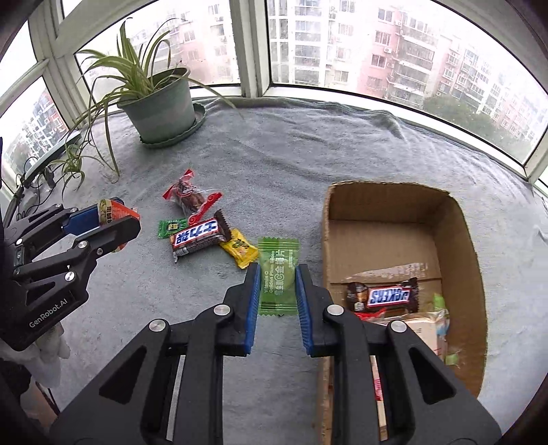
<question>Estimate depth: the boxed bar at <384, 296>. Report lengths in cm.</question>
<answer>18</answer>
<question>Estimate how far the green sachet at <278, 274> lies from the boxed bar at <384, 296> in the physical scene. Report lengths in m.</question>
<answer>0.12</answer>
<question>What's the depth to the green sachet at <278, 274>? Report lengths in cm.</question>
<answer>12</answer>
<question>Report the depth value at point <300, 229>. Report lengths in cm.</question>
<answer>25</answer>
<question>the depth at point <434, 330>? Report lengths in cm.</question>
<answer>13</answer>
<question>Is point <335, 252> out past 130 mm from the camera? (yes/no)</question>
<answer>yes</answer>
